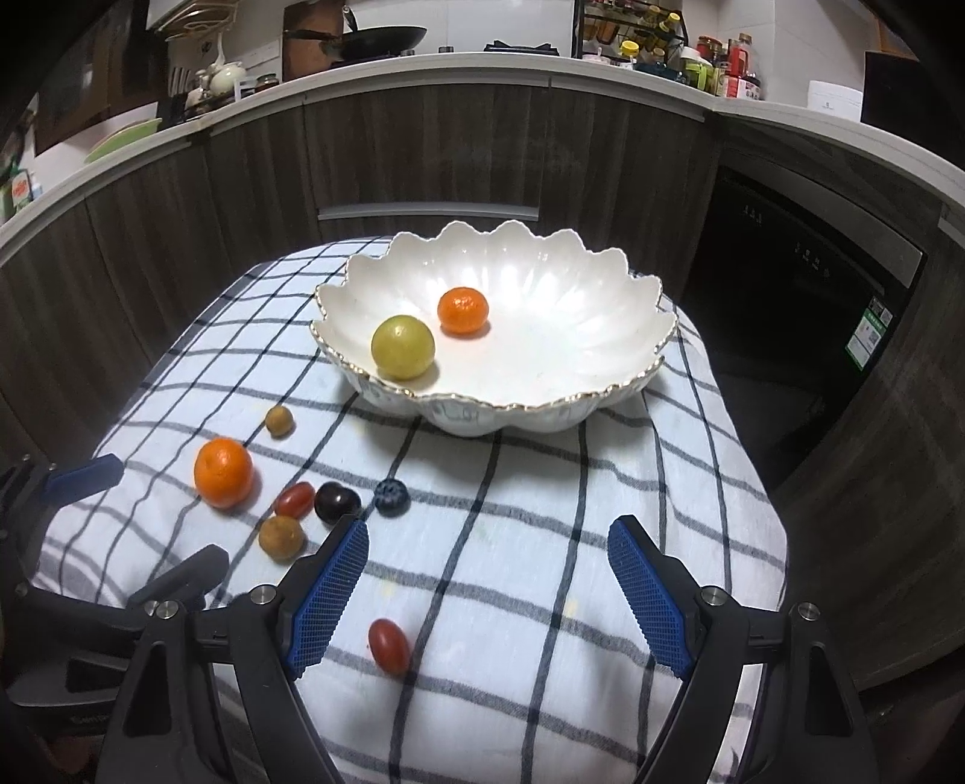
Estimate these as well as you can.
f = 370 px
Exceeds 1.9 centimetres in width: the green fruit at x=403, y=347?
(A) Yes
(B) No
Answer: A
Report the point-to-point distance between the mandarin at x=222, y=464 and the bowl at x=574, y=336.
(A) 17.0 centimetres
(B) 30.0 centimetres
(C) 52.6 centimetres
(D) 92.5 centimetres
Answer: B
